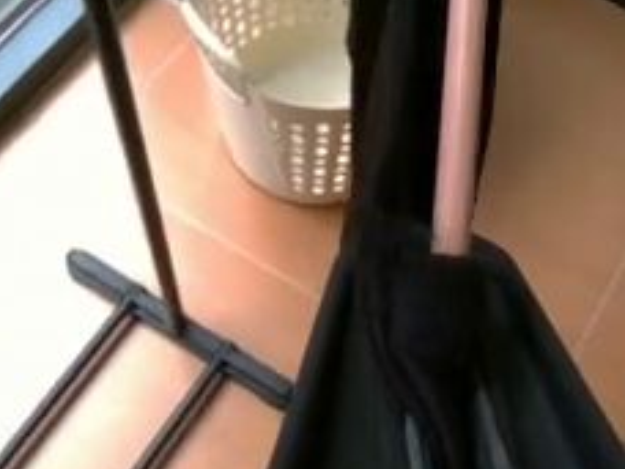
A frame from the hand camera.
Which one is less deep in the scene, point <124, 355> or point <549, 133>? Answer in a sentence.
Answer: Point <124, 355> is nearer the lens.
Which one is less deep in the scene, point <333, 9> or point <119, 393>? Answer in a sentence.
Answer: Point <119, 393> is nearer the lens.
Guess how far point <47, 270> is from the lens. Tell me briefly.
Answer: Looks like 4.5 ft.
